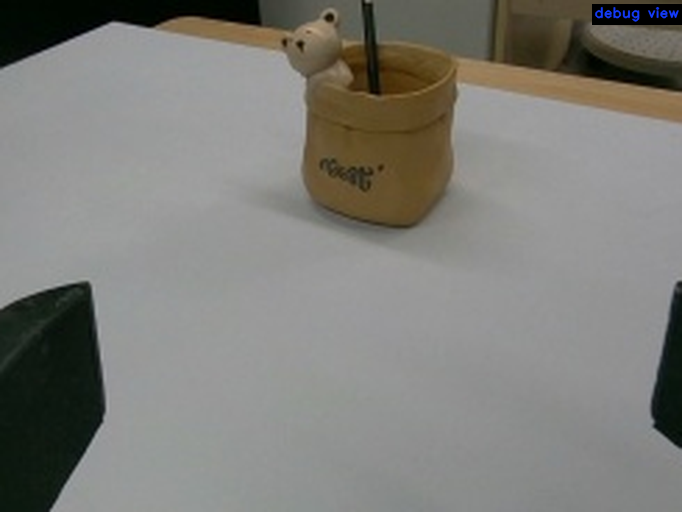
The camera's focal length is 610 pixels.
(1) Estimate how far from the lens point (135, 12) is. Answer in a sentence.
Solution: The camera is 1571 millimeters from point (135, 12).
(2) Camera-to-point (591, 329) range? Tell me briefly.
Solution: Looks like 263 millimeters.
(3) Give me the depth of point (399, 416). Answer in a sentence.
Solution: The depth is 234 millimeters.
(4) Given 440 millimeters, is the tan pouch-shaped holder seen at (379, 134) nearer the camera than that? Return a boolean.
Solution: true
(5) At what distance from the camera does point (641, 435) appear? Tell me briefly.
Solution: Roughly 220 millimeters.
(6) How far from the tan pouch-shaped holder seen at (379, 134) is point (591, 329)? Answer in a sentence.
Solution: They're about 131 millimeters apart.
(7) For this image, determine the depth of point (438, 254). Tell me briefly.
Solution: Looks like 310 millimeters.
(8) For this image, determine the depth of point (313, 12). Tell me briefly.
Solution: 1731 millimeters or so.
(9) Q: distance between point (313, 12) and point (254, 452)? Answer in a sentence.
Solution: My estimate is 1690 millimeters.
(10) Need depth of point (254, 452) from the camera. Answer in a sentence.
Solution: The depth is 226 millimeters.
